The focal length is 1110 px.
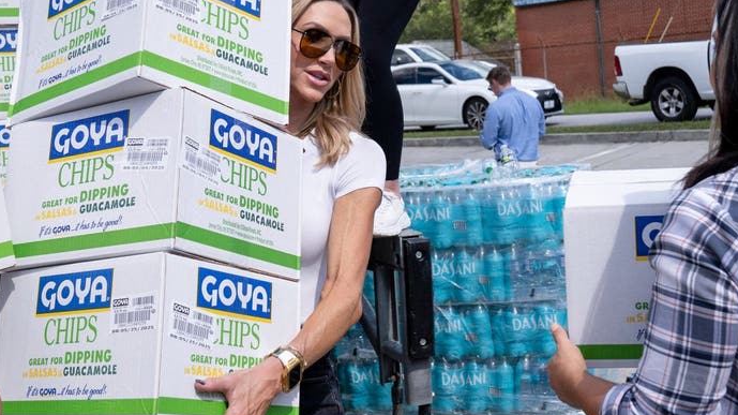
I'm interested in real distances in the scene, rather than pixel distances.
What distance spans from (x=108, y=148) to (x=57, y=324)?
0.36 m

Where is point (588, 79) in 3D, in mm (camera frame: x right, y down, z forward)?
(7208, -4183, 36122)

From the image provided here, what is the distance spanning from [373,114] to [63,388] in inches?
69.2

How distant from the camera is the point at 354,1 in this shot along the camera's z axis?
3.97 m

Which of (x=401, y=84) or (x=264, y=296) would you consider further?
(x=401, y=84)

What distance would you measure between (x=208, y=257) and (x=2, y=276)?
19.3 inches

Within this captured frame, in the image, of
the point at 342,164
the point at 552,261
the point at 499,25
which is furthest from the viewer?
the point at 499,25

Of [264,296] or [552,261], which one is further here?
[552,261]

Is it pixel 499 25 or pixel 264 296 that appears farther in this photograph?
pixel 499 25

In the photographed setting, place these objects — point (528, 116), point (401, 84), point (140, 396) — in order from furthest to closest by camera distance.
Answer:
1. point (401, 84)
2. point (528, 116)
3. point (140, 396)

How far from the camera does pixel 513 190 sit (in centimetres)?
422

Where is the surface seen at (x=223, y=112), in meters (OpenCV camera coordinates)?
(-0.30, -0.20, 2.28)

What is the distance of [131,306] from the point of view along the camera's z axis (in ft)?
7.07

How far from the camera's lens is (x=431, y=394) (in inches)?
120

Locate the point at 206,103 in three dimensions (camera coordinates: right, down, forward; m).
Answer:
(-0.33, -0.21, 2.24)

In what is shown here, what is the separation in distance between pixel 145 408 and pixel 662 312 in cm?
98

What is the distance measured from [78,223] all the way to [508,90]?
1094 centimetres

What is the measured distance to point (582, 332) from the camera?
2291mm

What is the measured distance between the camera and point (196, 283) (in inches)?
86.3

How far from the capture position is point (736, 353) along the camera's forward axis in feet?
5.52

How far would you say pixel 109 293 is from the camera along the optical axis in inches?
86.0

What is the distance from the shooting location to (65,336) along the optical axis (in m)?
2.23

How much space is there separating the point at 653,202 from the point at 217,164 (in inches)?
35.3
